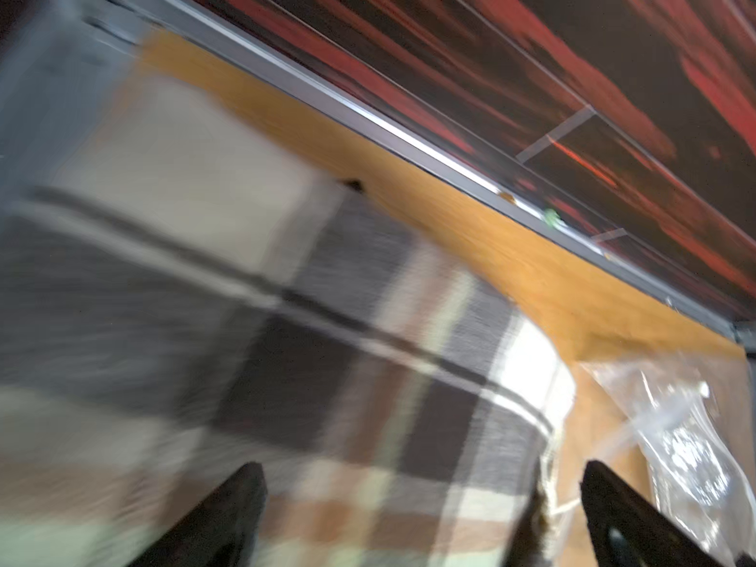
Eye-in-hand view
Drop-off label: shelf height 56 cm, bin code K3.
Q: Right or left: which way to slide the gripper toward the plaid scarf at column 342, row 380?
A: left
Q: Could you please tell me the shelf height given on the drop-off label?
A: 56 cm
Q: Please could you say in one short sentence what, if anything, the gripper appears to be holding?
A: The gripper does not appear to be holding anything, as its fingers are apart.
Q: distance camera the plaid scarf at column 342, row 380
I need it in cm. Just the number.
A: 15.2
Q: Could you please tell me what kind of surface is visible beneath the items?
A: A tan, wood-like surface
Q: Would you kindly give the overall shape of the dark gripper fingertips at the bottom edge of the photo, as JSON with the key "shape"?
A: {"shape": "rounded"}
